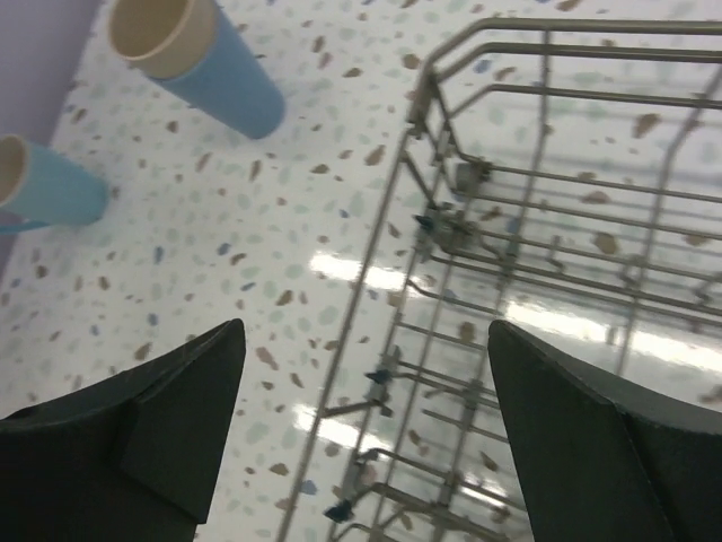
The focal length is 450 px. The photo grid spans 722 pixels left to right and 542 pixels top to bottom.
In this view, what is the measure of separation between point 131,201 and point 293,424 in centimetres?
33.7

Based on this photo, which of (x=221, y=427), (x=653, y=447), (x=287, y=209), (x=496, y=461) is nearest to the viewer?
(x=653, y=447)

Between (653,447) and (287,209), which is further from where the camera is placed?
(287,209)

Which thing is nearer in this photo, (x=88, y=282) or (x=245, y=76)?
(x=245, y=76)

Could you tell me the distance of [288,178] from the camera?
460mm

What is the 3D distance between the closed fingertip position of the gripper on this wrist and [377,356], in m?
0.249

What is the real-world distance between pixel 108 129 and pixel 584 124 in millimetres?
560

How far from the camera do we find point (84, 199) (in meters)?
0.514

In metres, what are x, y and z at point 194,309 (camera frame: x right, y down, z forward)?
(-0.186, 0.034, 0.470)

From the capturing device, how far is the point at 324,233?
43.4 cm

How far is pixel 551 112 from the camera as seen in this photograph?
14.99 inches

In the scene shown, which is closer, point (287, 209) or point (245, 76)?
point (245, 76)

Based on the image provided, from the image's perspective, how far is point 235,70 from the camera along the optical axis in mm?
387

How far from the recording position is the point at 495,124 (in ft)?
1.297

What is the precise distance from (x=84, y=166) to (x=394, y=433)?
0.520 m

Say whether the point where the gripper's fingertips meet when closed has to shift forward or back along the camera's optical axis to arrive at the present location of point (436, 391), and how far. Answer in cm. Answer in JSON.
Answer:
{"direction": "forward", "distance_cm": 22.2}

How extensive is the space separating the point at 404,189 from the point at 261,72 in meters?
0.180

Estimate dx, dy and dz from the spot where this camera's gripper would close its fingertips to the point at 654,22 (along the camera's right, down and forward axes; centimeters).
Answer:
(14.0, -14.2, 6.3)

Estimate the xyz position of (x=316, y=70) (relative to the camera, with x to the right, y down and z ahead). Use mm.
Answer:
(-57, -222, 474)

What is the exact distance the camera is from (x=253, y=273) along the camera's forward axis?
45.4cm

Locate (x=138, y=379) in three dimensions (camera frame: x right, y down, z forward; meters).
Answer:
(-0.049, 0.021, 0.093)

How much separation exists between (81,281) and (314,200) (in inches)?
12.58

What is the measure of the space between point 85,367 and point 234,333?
0.476 m

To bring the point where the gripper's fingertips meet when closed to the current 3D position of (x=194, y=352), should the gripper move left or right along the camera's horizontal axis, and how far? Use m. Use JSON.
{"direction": "left", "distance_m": 0.042}

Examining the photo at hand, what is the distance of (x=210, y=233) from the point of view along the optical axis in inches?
18.95

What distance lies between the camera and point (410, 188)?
412 mm

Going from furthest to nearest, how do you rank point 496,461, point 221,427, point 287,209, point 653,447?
point 287,209, point 496,461, point 221,427, point 653,447
